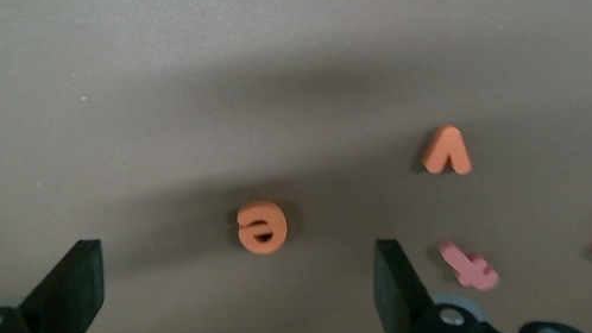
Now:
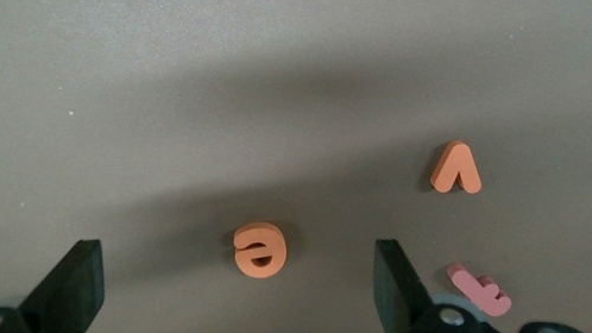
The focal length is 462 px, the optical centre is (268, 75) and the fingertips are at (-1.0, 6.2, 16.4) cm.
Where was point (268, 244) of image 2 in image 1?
[270, 221]
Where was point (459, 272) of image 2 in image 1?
[449, 249]
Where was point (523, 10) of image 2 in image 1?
[511, 1]
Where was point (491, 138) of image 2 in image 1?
[480, 122]
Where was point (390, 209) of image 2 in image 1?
[385, 190]
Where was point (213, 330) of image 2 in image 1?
[217, 303]
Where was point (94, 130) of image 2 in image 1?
[105, 115]
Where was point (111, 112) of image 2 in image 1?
[121, 98]
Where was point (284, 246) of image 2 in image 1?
[285, 224]
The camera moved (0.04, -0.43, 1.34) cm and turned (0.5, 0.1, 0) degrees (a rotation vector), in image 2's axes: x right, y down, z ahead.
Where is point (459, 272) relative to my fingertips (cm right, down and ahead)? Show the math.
Same point in image 1: (449, 249)
Lens distortion: small
With the camera's turn undone = (449, 249) rotated by (-0.5, -0.1, 0) degrees = (449, 253)
Shift in y = 253 - 272 = -19 px
Pixels from centre = 253 - 75 = 178 px
Depth = (focal length × move down - pixels from centre × move ahead) / shift = (462 × (-0.43) - 178 × 1.34) / (-19) = (-198.66 - 238.52) / (-19) = -437.18 / (-19) = 23.0 cm
Right of the camera ≈ 9.6 cm
Down from the camera ≈ 10.0 cm
Offset = (right, down, depth) - fingertips = (9.6, 10.0, 23.0) - (-1.0, 6.2, 16.4) = (10.6, 3.8, 6.6) cm
Would the fingertips close on that exact spot? no
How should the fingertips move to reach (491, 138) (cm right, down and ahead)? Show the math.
Same point in image 1: (480, 122)
Lens distortion: small
With the camera's turn undone = (480, 122) rotated by (-0.5, -0.1, 0) degrees = (479, 126)
Shift in x = 479 - 491 = -12 px
Pixels from centre = 479 - 268 = 211 px
Depth = (focal length × move right - pixels from centre × move ahead) / shift = (462 × 0.04 - 211 × 1.34) / (-12) = (18.48 - 282.74) / (-12) = -264.26 / (-12) = 22.0 cm
Right of the camera = (x - centre x) × depth / focal length = (491 - 268) × 22.0 / 462 = 10.6 cm
Down from the camera = (y - centre y) × depth / focal length = (138 - 75) × 22.0 / 462 = 3.0 cm
Offset = (right, down, depth) - fingertips = (10.6, 3.0, 22.0) - (-1.0, 6.2, 16.4) = (11.6, -3.2, 5.6) cm
Would the fingertips close on that exact spot? no
